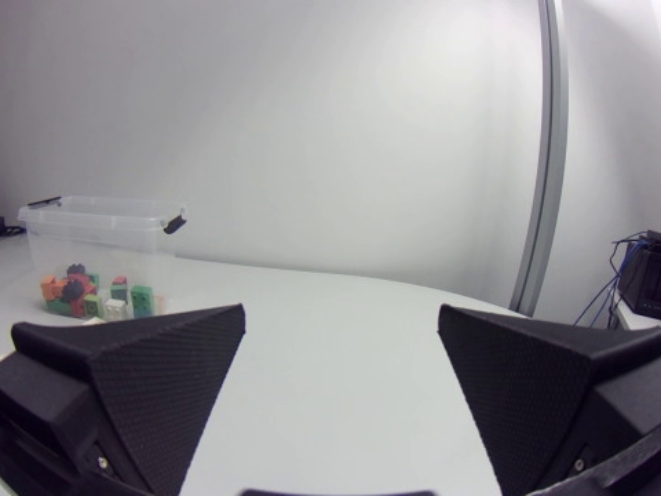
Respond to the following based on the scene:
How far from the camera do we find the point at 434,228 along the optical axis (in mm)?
823

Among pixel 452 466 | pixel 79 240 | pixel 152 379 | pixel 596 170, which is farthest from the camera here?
pixel 596 170

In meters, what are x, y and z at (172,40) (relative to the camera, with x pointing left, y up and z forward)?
(0.441, 0.556, 0.637)

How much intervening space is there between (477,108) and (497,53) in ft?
0.700

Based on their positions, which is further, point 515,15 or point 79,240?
point 515,15

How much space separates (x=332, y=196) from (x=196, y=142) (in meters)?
0.382

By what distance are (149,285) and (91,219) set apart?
128 mm

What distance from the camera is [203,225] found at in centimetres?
77.4

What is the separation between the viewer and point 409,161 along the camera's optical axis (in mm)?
774

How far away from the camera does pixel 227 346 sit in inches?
3.50

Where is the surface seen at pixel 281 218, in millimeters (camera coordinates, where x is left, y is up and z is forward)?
(124, 74, 786)

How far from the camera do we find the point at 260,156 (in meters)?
0.743

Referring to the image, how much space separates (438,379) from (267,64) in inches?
30.52

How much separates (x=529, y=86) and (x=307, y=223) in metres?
0.808

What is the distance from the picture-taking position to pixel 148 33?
0.620m

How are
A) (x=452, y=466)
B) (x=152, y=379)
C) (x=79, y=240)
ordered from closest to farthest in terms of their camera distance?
(x=152, y=379) < (x=452, y=466) < (x=79, y=240)

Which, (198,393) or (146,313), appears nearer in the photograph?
(198,393)

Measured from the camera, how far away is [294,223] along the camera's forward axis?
792mm

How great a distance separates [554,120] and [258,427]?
77.2cm

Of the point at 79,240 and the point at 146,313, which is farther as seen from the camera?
the point at 146,313

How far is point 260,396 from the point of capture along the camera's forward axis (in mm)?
331

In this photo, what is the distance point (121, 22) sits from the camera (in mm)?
595

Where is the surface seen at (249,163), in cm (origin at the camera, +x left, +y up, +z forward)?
(20.3, 20.9, 74.5)
